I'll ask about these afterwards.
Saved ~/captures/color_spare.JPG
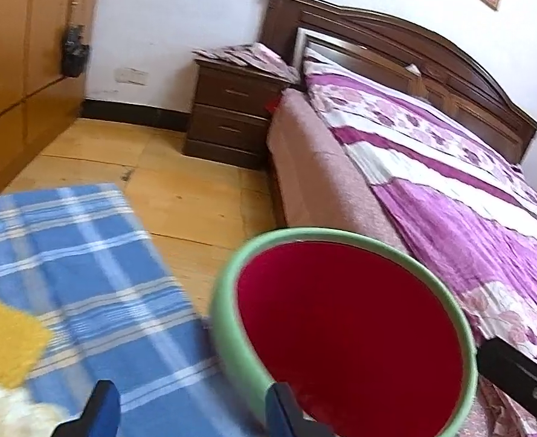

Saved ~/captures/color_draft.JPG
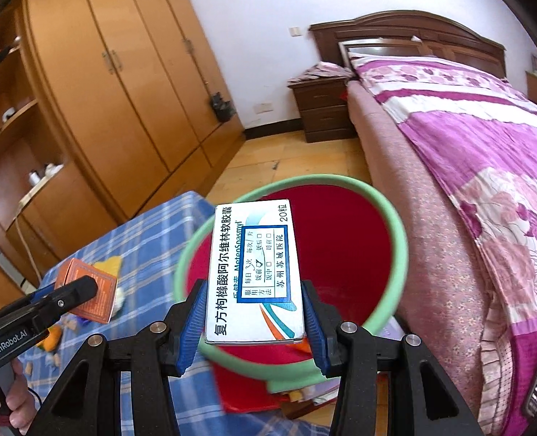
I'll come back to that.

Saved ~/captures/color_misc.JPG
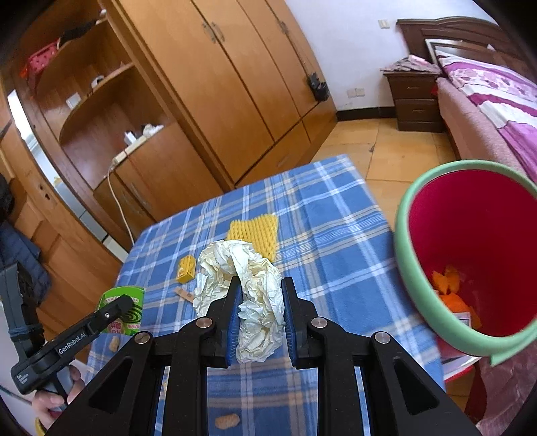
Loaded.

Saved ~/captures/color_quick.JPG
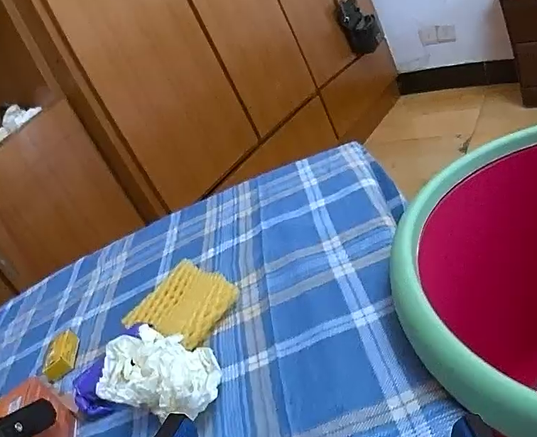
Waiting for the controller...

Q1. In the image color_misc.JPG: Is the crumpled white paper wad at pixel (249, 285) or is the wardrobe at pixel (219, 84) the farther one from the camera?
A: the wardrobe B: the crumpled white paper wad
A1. A

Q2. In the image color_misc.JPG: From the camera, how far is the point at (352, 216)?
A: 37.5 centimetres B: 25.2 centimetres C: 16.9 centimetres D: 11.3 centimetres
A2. B

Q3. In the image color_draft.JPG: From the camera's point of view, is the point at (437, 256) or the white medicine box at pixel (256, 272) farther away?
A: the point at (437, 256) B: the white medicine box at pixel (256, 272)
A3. A

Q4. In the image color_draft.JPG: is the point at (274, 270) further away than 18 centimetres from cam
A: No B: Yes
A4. A

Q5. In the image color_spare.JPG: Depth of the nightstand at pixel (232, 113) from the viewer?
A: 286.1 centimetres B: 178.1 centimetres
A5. B

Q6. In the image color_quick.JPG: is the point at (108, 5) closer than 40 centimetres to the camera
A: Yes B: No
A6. B

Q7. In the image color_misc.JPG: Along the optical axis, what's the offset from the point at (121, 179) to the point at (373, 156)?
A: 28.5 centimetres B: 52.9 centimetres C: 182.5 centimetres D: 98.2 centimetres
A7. B

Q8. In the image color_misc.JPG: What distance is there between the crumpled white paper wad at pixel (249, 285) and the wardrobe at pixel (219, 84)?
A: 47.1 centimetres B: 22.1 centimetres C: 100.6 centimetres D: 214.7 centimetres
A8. C

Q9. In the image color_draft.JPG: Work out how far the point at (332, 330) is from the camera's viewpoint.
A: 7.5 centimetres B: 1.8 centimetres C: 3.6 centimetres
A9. A

